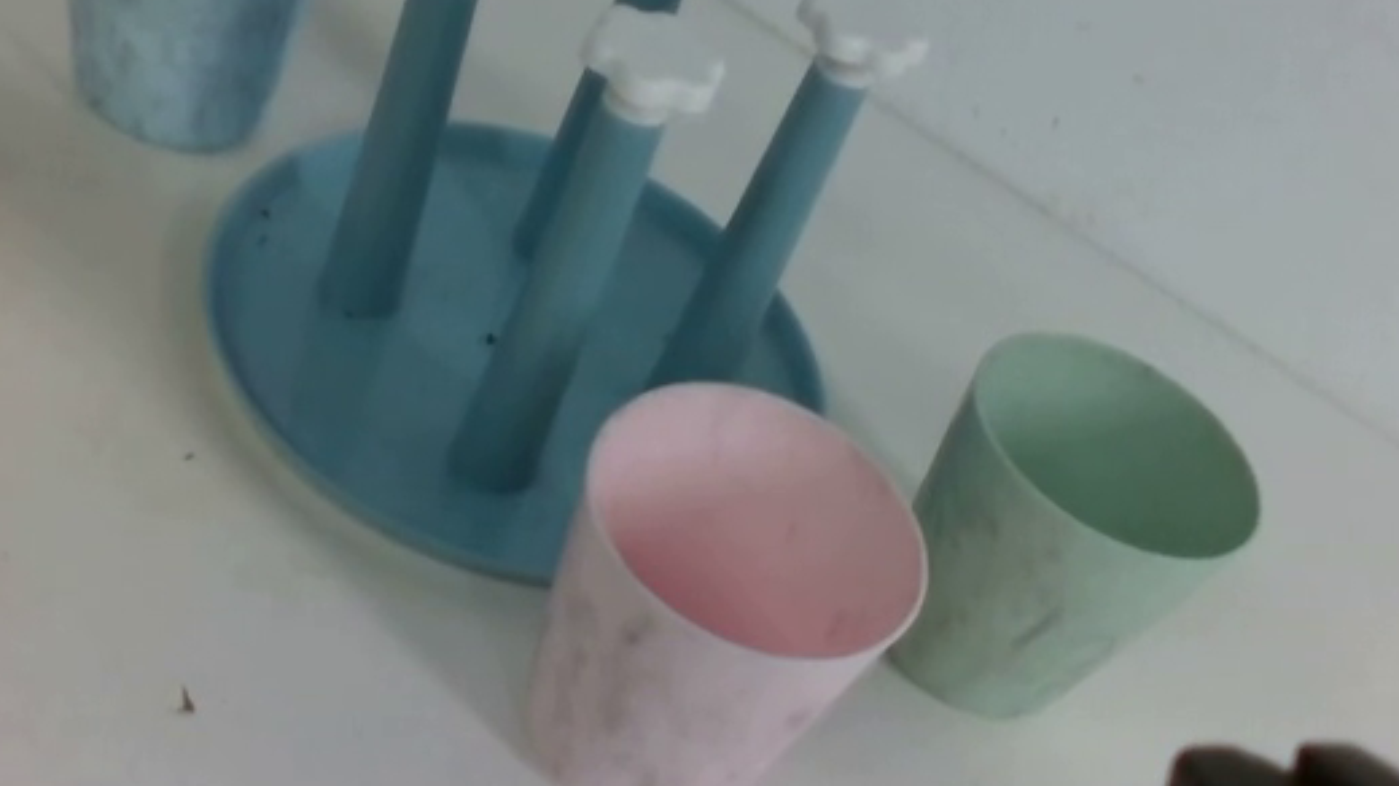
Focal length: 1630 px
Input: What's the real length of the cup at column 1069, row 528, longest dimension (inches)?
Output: 4.1 inches
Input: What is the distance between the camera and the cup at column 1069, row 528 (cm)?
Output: 38.2 centimeters
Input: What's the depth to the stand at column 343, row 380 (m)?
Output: 0.452 meters
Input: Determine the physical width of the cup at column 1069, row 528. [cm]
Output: 6.9 centimeters
